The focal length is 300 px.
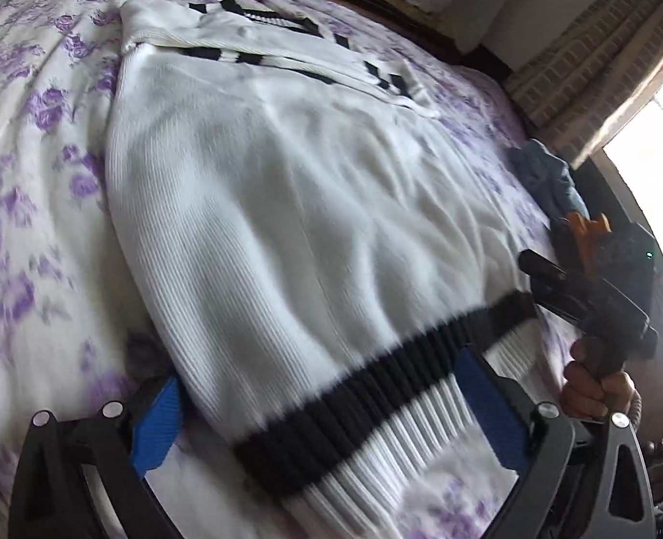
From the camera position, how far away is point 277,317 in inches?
3.94

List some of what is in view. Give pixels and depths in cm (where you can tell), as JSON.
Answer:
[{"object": "white ribbed sweater", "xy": [288, 199], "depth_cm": 13.1}, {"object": "purple-flowered bedsheet", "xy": [7, 189]}, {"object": "blue cloth", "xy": [545, 175], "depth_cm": 42.3}, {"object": "black hem band", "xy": [385, 383]}]

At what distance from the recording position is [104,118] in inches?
4.40

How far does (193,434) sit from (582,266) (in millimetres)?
493

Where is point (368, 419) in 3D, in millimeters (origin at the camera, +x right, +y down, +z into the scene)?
(13, 53, 95)

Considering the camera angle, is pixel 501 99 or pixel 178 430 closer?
pixel 178 430

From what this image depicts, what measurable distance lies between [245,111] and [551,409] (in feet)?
0.637

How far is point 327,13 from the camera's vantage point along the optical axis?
35.5 cm

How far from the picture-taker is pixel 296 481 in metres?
0.076

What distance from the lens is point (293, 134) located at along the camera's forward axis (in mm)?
162

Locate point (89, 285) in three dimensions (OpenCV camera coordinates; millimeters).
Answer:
(-87, 6, 81)

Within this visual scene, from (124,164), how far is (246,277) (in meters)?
0.079

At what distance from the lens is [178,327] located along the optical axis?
8.5 cm

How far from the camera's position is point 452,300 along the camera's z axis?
144mm

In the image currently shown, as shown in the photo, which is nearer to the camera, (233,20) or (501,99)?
(233,20)

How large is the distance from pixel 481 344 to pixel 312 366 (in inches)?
3.85

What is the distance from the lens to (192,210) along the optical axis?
0.102 m
